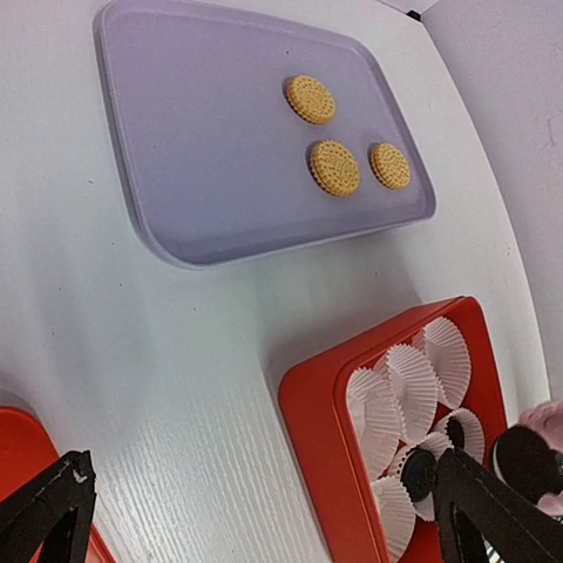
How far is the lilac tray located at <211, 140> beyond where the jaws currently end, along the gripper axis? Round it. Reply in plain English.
Close to 21 cm.

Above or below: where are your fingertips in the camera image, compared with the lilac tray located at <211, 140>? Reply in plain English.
The fingertips appear below the lilac tray located at <211, 140> in the camera image.

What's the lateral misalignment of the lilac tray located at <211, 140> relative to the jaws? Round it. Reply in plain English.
4 cm left.

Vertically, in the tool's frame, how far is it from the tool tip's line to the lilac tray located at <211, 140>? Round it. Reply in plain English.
Move 6 cm up.

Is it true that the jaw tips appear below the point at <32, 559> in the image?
No.

